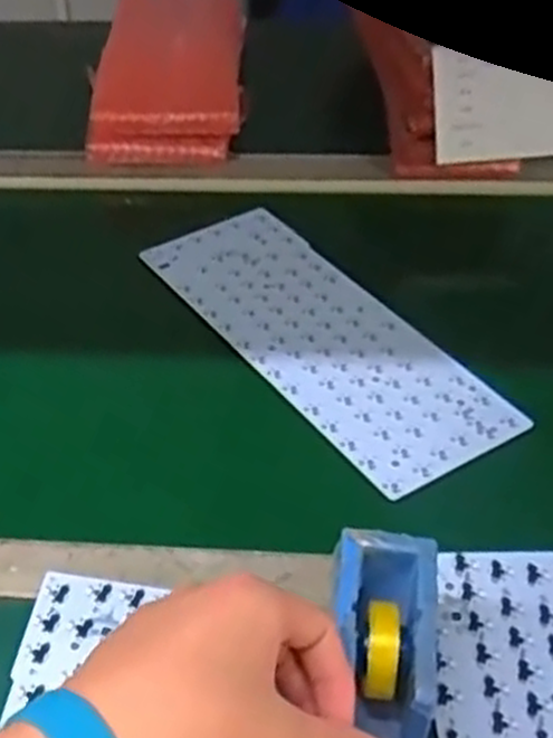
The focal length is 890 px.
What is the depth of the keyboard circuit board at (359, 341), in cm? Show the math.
Edge pixels: (213, 223), (463, 464)
True size ≈ 25.5 cm
Size in the image = √((463 - 213)² + (464 - 223)²) = 347 px
Depth = focal length × true size / size in the image = 890 × 25.5 / 347 = 65.4 cm
